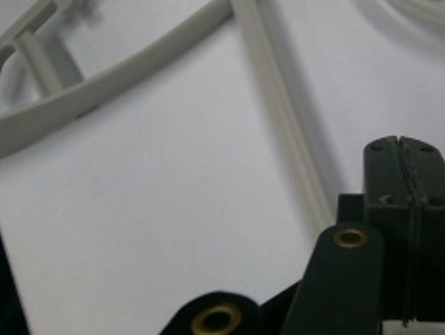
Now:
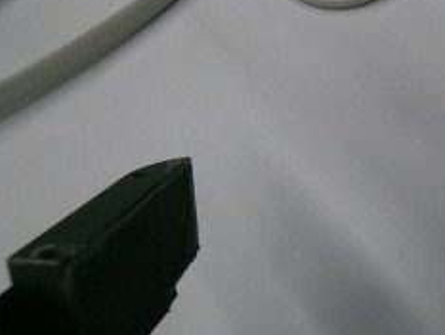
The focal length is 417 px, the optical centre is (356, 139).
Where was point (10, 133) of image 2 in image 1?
[128, 107]
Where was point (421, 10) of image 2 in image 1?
out of view
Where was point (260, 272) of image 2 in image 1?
hidden
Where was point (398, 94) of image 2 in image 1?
out of view
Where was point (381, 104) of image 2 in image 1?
out of view
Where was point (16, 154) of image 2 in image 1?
[134, 126]
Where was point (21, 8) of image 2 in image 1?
out of view
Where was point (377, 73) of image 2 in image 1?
out of view
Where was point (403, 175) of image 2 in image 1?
out of view
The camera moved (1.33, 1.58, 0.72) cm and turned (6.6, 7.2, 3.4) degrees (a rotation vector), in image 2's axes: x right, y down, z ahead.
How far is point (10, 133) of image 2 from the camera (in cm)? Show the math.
Same point in image 1: (128, 107)
Lens distortion: small
With the camera's turn undone = (128, 107) rotated by (-6.6, -7.2, -3.4) degrees = (54, 171)
Shift in x = 54 − 10 = 44 px
Pixels from centre = 54 − 356 = -302 px
Depth = (focal length × move right − pixels from centre × move ahead) / shift = (417 × 1.33 − (-302) × 0.72) / 44 = (554.61 − (-217.44)) / 44 = 772.05 / 44 = 17.5 cm
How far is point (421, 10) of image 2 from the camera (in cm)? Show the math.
Same point in image 1: out of view, so can't triangulate
Estimated depth ≈ 18.2 cm
